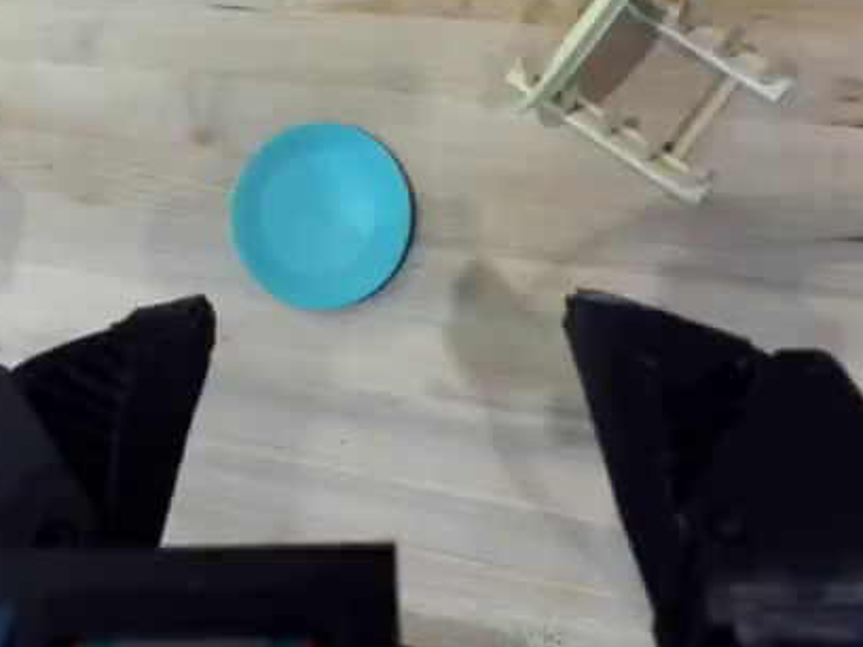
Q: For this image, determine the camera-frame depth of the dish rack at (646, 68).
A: 43.5 cm
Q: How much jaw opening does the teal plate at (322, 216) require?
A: 11.5 cm
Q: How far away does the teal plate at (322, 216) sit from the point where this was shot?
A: 47.6 cm
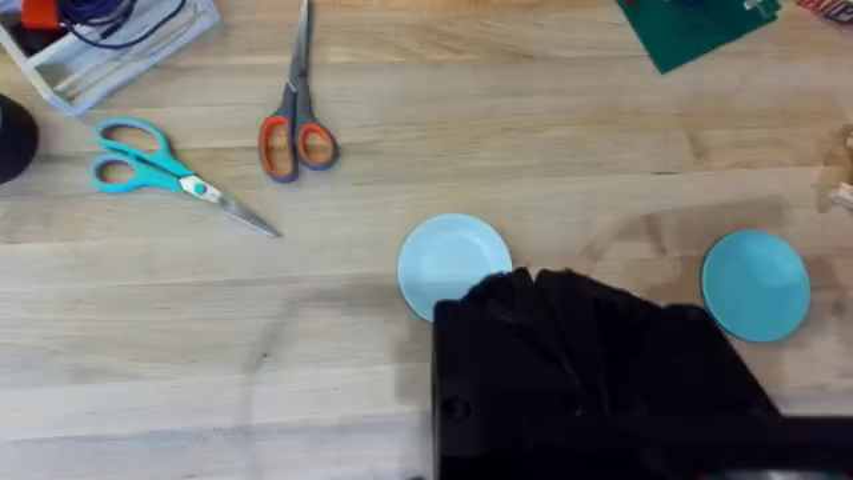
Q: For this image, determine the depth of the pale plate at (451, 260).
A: 49.1 cm
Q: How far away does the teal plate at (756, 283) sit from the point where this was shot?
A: 50.5 cm
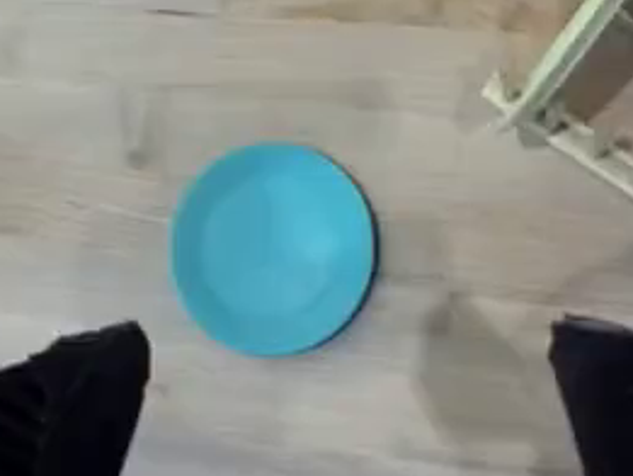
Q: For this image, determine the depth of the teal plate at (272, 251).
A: 48.0 cm
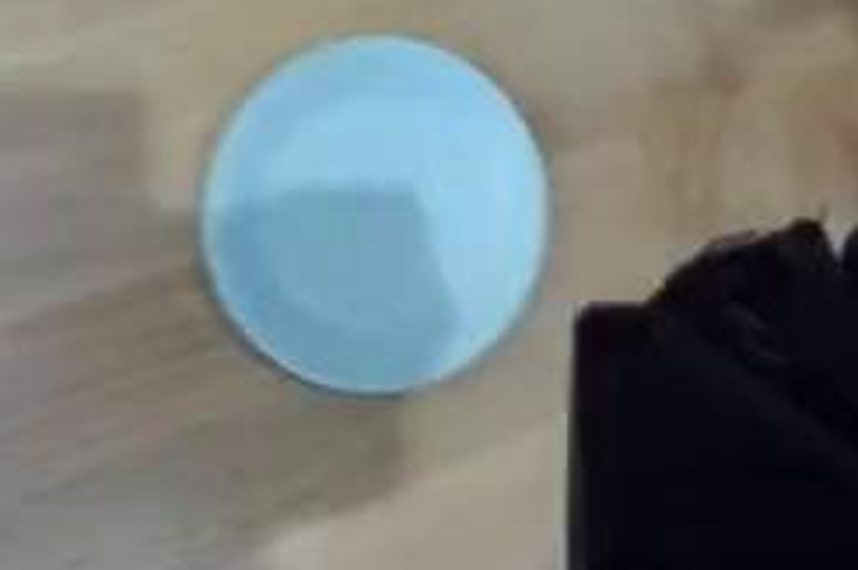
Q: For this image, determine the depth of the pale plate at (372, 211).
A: 41.2 cm
